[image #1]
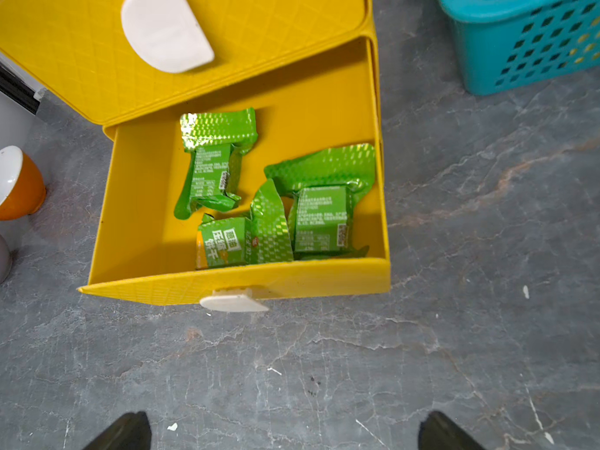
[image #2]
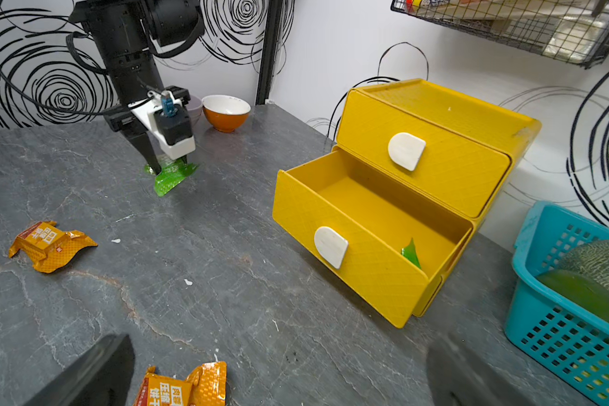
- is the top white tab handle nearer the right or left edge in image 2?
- Right
